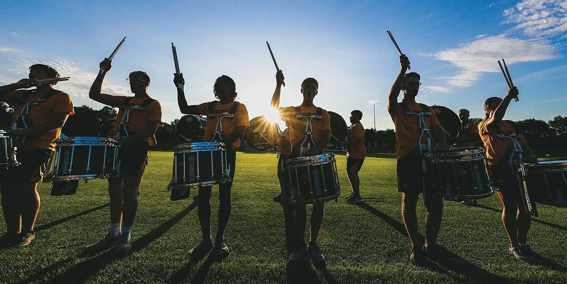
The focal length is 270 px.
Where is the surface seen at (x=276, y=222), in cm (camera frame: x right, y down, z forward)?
(-12, 143, 479)

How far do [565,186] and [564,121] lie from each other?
111 m

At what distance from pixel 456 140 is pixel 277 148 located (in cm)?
396

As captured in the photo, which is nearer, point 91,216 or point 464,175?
point 464,175

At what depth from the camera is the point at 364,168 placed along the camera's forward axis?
16.8 meters

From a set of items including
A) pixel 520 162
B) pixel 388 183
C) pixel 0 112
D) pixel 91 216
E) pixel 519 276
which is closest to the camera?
pixel 519 276

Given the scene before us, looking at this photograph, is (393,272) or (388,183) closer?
(393,272)

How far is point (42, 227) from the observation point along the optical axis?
13.9ft

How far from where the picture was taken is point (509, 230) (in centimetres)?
358

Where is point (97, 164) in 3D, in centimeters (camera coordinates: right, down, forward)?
(-214, 26, 310)

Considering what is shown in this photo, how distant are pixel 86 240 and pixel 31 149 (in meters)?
1.43

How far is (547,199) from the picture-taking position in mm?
2924

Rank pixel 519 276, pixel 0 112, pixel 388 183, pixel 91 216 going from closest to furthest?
pixel 519 276 → pixel 91 216 → pixel 0 112 → pixel 388 183

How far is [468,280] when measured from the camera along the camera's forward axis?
9.03ft

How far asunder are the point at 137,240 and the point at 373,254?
10.6 feet

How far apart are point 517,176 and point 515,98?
111 centimetres

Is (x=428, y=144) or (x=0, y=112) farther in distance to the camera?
(x=0, y=112)

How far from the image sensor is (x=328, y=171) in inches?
116

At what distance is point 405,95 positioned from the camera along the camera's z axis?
11.9ft

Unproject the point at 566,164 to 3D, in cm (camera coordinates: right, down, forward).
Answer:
(306, 25, 292)

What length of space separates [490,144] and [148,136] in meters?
4.80

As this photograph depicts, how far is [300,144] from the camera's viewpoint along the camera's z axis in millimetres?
3441

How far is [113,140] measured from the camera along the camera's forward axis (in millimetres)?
3289
